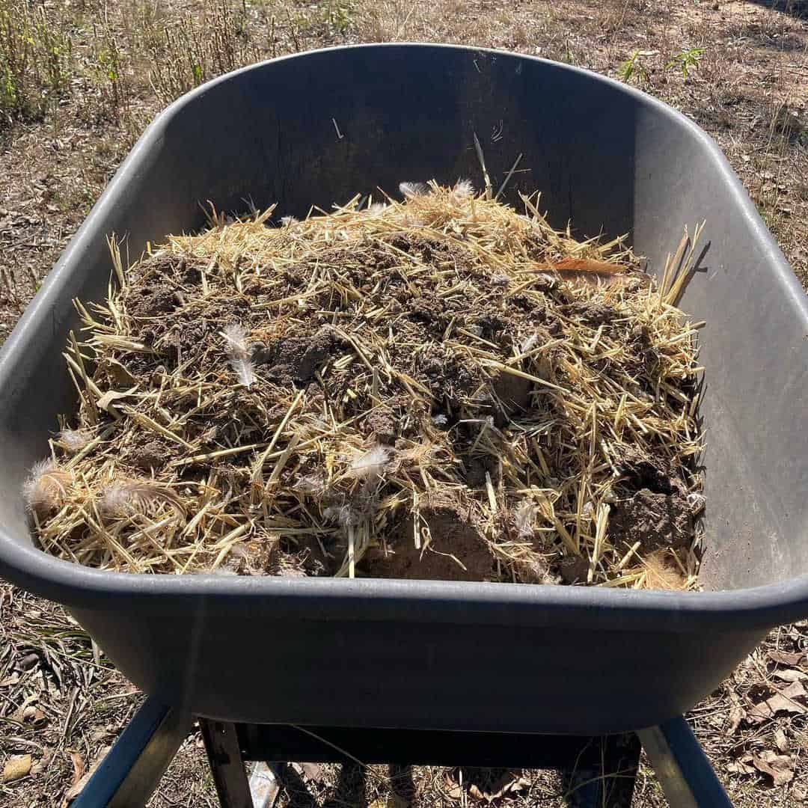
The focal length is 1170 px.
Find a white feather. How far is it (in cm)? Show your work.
Position in the image: (239, 353)
Edges: (231, 322), (248, 386)
Span in pixels = √((248 − 231)² + (386 − 322)²) = 66 px
Actual span ≈ 6.0 cm
Depth = focal length × actual span ÷ span in pixels = 1170 × 6.0 ÷ 66 = 106.4 cm
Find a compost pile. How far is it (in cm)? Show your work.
Position in the image: (384, 405)
Edges: (63, 424), (694, 395)
Span in pixels = √((694 − 63)² + (424 − 395)²) = 632 px
Actual span ≈ 56.9 cm
Depth = focal length × actual span ÷ span in pixels = 1170 × 56.9 ÷ 632 = 105.3 cm
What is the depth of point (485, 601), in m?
0.774
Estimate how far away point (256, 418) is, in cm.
103.3
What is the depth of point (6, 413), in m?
0.948
